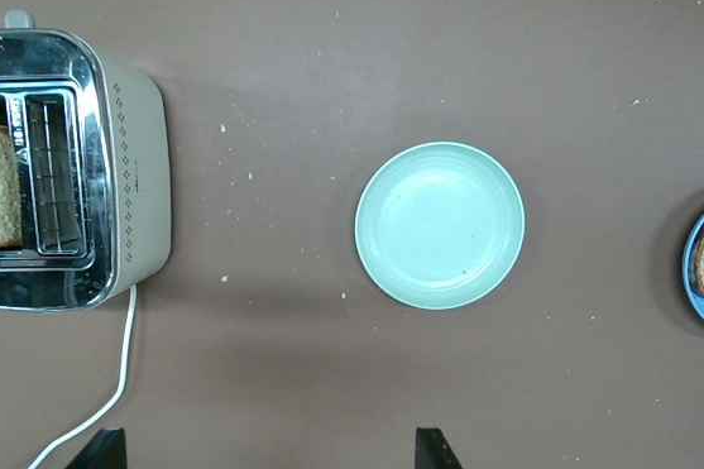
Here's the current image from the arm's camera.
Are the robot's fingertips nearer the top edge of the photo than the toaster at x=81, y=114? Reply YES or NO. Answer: NO
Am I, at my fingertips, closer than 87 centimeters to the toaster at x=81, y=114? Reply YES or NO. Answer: YES
